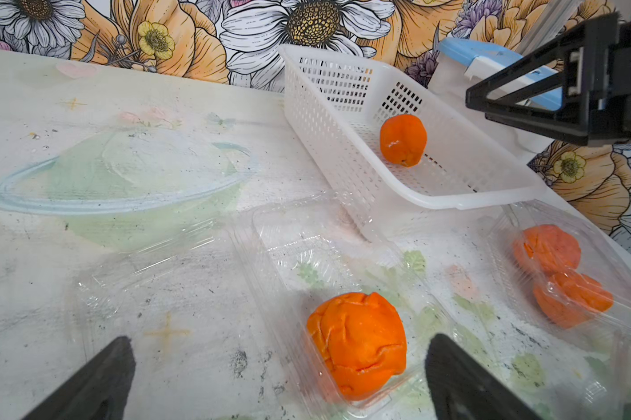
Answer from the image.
To bring the tool in line with the orange at pixel column 357, row 331, nudge it right.
The fingertips would draw level with the orange at pixel column 357, row 331 after a forward move of 77 millimeters.
